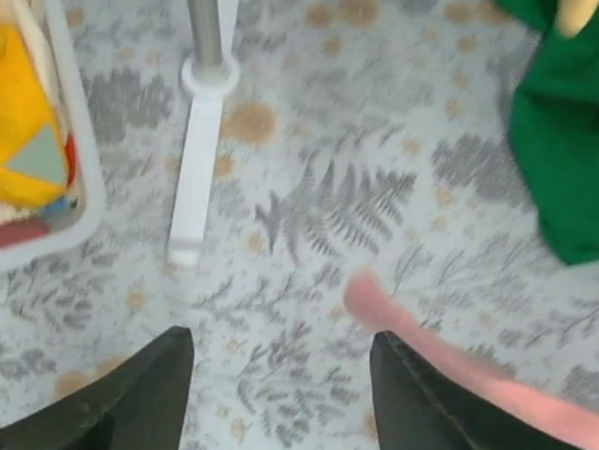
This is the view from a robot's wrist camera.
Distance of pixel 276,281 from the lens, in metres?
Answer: 0.521m
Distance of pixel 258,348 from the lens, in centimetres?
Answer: 49.9cm
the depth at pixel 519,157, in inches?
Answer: 22.4in
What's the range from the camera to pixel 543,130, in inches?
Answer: 22.1in
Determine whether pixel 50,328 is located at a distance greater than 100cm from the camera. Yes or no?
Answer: no
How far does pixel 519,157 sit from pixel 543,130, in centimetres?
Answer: 3.2cm
